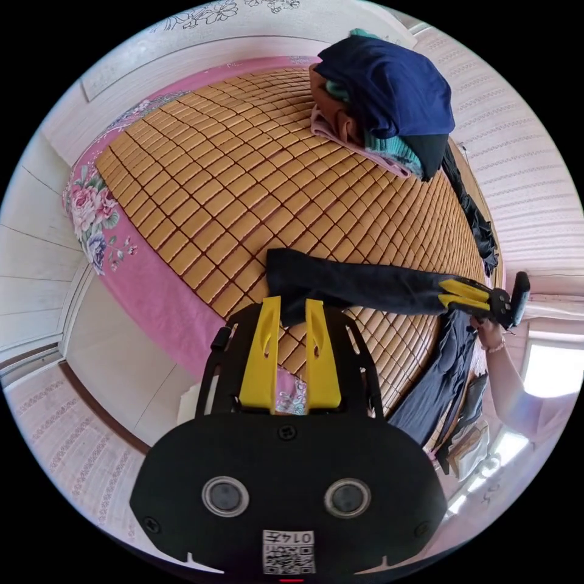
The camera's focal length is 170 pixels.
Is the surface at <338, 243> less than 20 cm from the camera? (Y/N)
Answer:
N
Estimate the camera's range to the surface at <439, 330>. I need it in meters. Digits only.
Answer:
0.338
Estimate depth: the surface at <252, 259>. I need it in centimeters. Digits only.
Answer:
20.4
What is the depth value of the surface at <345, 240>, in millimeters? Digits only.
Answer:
243
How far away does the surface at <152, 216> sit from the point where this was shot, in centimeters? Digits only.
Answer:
15.9
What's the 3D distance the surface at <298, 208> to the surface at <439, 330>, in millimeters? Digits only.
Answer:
434
